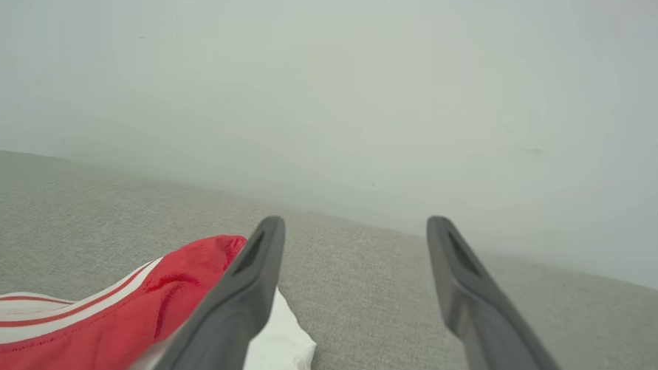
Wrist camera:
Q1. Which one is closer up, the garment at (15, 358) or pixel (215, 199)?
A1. the garment at (15, 358)

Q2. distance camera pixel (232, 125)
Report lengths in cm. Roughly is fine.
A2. 65 centimeters

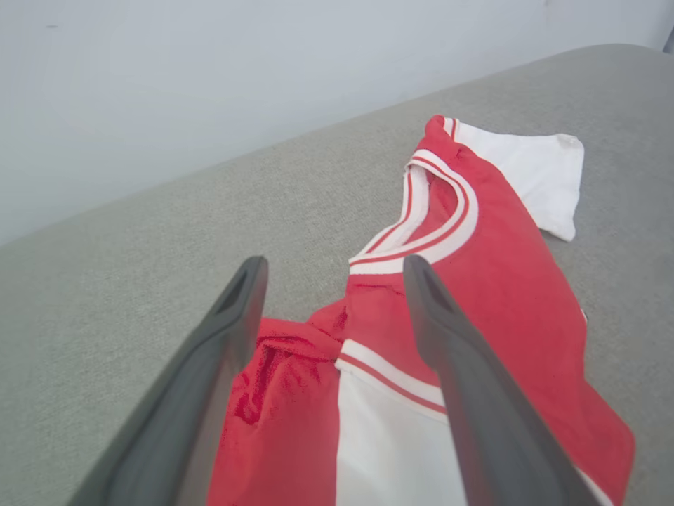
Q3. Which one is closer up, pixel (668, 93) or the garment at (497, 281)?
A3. the garment at (497, 281)

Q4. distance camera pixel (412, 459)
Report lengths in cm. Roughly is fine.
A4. 19 centimeters

